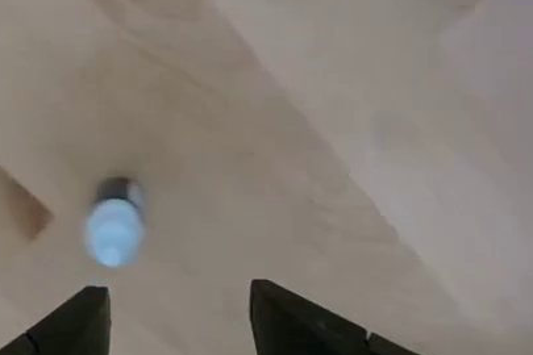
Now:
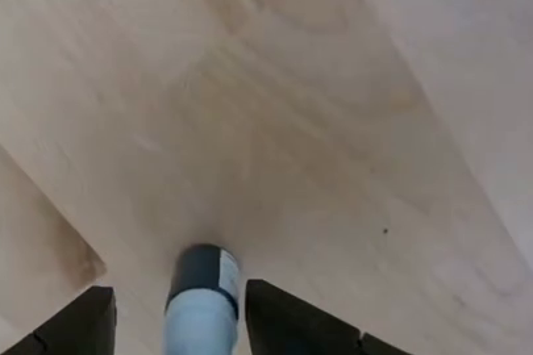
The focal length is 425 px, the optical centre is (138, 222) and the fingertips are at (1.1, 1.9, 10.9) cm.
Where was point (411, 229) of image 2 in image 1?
[269, 158]
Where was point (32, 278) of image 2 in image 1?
out of view
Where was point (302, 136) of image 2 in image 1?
[180, 94]
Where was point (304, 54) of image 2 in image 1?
[170, 34]
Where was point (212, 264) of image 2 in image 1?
[122, 188]
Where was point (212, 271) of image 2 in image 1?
[122, 191]
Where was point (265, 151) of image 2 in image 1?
[155, 107]
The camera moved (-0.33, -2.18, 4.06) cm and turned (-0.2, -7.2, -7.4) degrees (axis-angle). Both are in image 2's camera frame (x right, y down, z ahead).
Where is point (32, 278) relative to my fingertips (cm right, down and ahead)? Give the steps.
In image 1: out of view, so can't triangulate
Estimated depth ≈ 15.7 cm
Right of the camera = (x − centre x) × depth ÷ focal length = (32 − 138) × 15.7 ÷ 425 = -3.9 cm
Down from the camera = (y − centre y) × depth ÷ focal length = (278 − 222) × 15.7 ÷ 425 = 2.1 cm
From the fingertips = (right, down, depth) − fingertips = (-3.9, 2.1, 15.7) − (1.1, 1.9, 10.9) = (-5.0, 0.2, 4.8) cm
Is that point where the fingertips would close? no
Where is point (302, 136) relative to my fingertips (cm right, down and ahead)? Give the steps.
In image 1: (180, 94)
Lens distortion: small
Without the rotation = (180, 94) rotated by (0.2, 7.2, 7.4) degrees = (252, 100)
Parallax in x = 252 − 302 = -50 px
Pixels from centre = 252 − 138 = 114 px
Depth = (focal length × move right − pixels from centre × move ahead) ÷ parallax = (425 × (-0.33) − 114 × 4.06) ÷ (-50) = (-140.25 − 462.84) ÷ (-50) = -603.09 ÷ (-50) = 12.1 cm
Right of the camera = (x − centre x) × depth ÷ focal length = (302 − 138) × 12.1 ÷ 425 = 4.7 cm
Down from the camera = (y − centre y) × depth ÷ focal length = (136 − 222) × 12.1 ÷ 425 = -2.4 cm
From the fingertips = (right, down, depth) − fingertips = (4.7, -2.4, 12.1) − (1.1, 1.9, 10.9) = (3.6, -4.3, 1.2) cm
Is that point where the fingertips would close? no
